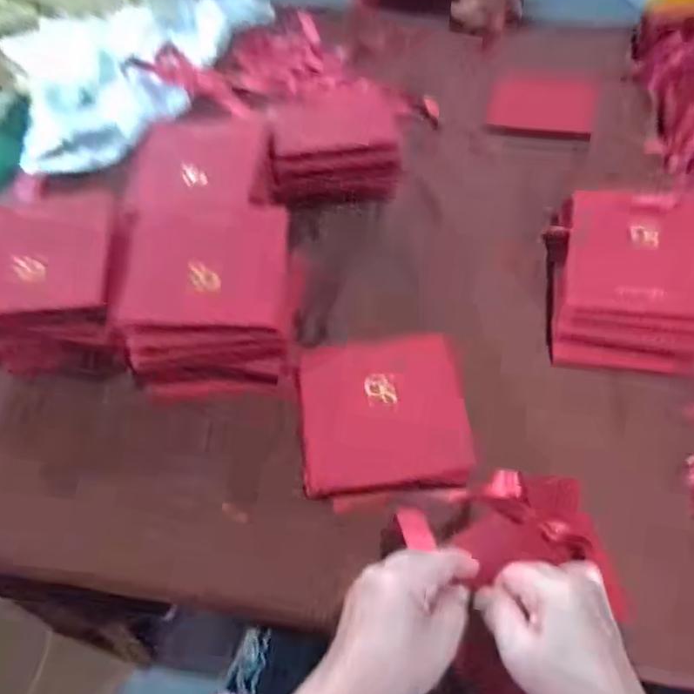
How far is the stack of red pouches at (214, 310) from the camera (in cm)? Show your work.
Endpoints: (203, 208), (203, 390)
True span ~ 17.4 cm
Span in pixels = 390 - 208 = 182 px
Focal length ~ 600 px
Depth = focal length * true span / span in pixels = 600 * 17.4 / 182 = 57.4 cm
